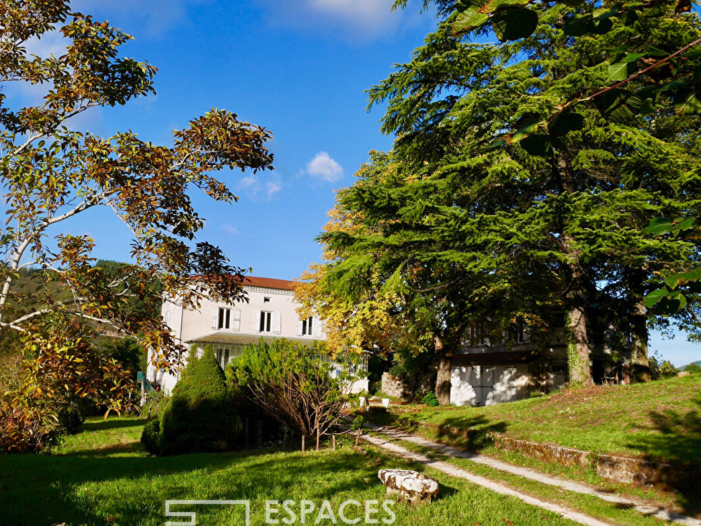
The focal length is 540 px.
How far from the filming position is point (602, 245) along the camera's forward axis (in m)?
14.5

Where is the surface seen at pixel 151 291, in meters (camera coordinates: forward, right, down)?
(6.13, -2.34, 0.33)

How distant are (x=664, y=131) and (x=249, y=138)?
1713cm

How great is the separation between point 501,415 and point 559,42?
12296mm

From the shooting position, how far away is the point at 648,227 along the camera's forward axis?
2.22m

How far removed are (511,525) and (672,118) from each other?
50.0ft

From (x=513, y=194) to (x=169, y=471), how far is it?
14115 mm

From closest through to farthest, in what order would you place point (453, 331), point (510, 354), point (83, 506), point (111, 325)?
point (111, 325)
point (83, 506)
point (453, 331)
point (510, 354)

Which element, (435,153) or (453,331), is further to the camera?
(453,331)

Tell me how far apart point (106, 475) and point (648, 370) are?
22040 millimetres

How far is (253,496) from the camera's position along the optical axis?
8.76 meters

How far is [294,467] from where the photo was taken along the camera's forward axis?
11648 mm

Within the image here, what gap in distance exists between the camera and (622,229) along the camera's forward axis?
15161mm

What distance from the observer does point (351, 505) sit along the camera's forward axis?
848 cm

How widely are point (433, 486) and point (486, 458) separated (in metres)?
6.00

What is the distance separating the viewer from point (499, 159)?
16.0 meters

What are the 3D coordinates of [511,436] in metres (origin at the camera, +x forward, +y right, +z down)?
(15.13, 4.21, 4.58)

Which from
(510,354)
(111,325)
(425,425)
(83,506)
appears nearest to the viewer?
(111,325)

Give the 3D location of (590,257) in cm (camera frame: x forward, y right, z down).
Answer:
(1529, 643, -18)

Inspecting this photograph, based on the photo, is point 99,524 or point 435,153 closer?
point 99,524

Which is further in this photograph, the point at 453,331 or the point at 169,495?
the point at 453,331

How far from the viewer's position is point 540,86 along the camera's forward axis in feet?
55.0

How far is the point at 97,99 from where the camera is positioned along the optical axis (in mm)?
6953
